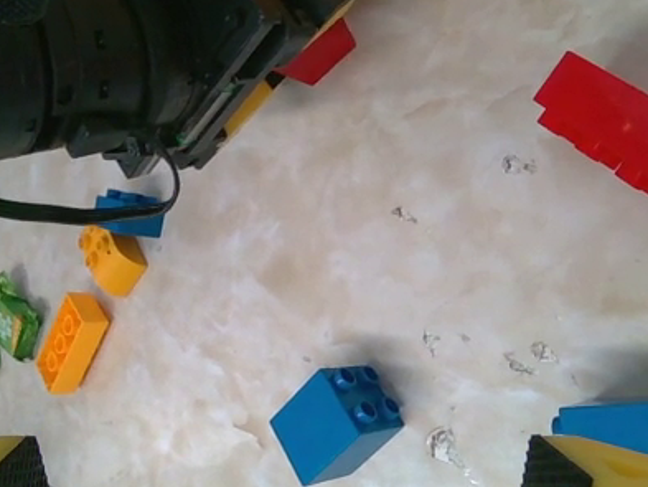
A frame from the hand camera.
The camera is separated from the surface at (239,58) by 20.6 cm.
Measured point to point, the surface at (177,30) and the surface at (70,281) are 31.5 cm apart.
Between the surface at (132,382) and the surface at (233,96), the distance is 24.3 cm.
